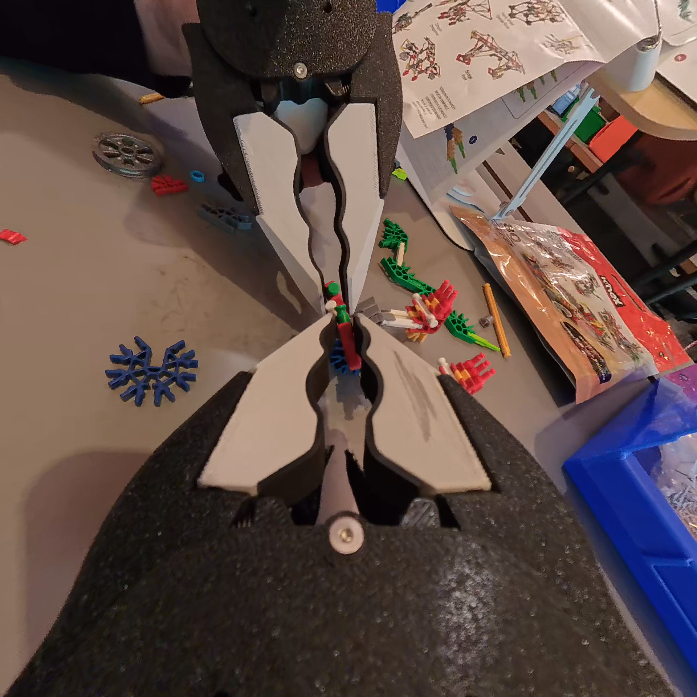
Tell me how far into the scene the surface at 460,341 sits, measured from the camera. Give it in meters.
0.254 meters.
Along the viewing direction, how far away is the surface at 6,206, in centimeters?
15.9 centimeters.
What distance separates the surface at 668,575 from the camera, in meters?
0.174 meters.
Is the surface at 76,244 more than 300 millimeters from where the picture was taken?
No.
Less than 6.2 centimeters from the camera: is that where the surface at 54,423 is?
No.
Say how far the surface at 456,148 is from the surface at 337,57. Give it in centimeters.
19.2 centimeters.
